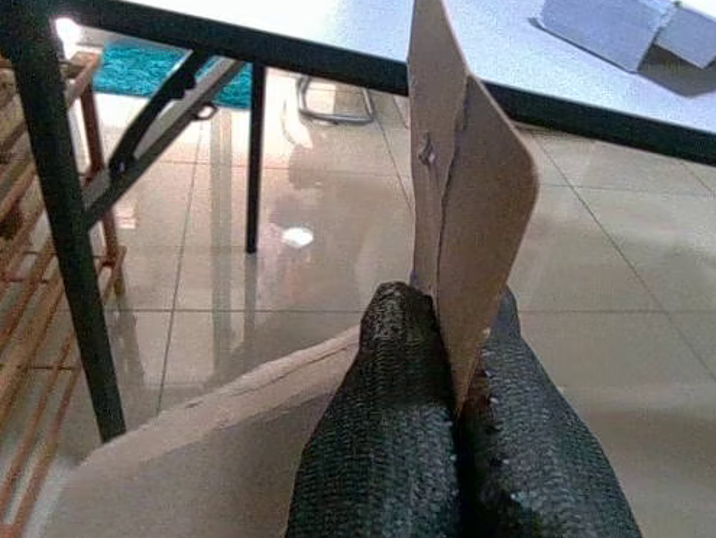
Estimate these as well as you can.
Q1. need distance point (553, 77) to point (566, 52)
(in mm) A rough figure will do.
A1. approximately 55 mm

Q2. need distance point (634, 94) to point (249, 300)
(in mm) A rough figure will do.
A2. approximately 842 mm

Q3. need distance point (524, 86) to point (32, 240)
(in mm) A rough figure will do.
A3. approximately 1016 mm

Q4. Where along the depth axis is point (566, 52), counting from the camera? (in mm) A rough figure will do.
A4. approximately 418 mm

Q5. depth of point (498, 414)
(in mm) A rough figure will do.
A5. approximately 60 mm

